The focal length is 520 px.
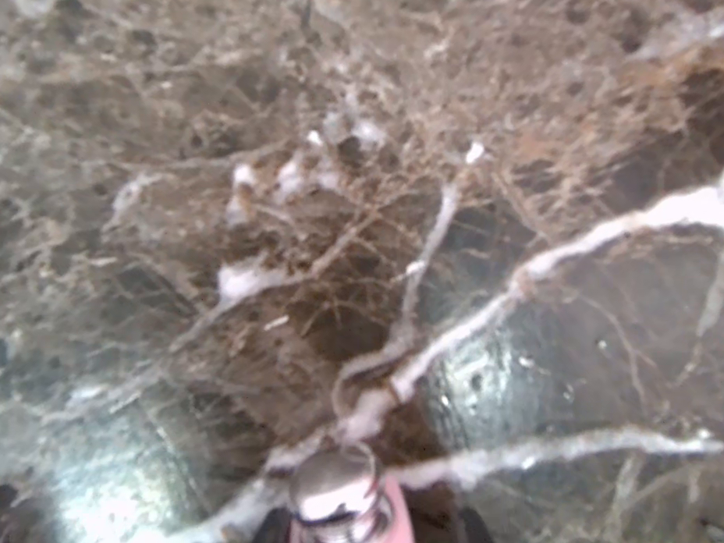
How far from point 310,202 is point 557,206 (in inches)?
1.81

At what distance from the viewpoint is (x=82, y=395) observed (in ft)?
0.315

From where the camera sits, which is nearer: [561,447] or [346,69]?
[346,69]

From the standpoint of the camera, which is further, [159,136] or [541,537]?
[541,537]

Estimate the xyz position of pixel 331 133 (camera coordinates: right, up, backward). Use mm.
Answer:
(-5, 23, -89)

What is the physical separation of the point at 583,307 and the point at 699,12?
0.056m

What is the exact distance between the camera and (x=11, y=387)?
0.094 meters

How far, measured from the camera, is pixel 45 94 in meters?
0.083

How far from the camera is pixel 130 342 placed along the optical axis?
0.311ft

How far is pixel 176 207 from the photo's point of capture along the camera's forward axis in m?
0.090

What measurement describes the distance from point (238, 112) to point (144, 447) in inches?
2.29

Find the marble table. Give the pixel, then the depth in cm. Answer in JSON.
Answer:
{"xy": [357, 51], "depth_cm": 8.7}

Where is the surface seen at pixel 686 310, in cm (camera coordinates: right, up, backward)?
(6.4, -0.7, -10.5)

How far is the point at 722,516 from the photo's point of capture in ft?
0.385

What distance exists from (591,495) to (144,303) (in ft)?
0.308

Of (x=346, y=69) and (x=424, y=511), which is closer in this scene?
(x=346, y=69)

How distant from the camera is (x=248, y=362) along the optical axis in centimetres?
9.8

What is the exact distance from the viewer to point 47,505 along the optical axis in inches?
3.95
